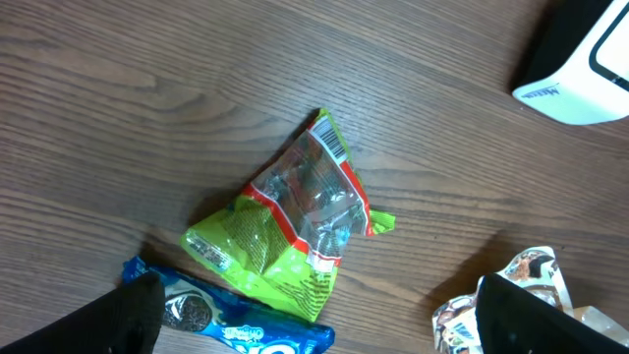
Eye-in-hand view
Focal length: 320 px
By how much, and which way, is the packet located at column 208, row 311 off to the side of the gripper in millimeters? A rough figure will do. 87 mm to the left
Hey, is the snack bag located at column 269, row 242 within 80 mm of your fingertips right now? Nope
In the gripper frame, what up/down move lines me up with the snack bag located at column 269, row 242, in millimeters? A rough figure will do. 90 mm down
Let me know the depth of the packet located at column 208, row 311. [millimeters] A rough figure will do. 260 mm
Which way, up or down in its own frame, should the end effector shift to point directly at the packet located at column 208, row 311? Down
